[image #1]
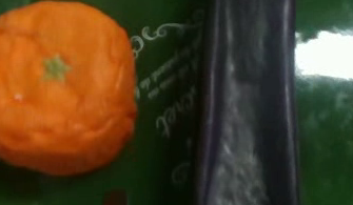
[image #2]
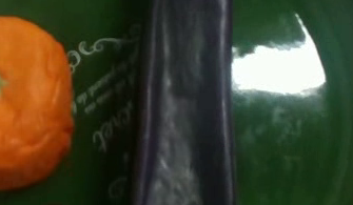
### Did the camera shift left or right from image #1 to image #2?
right

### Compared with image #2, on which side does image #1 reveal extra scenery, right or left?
left

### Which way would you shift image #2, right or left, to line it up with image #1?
right

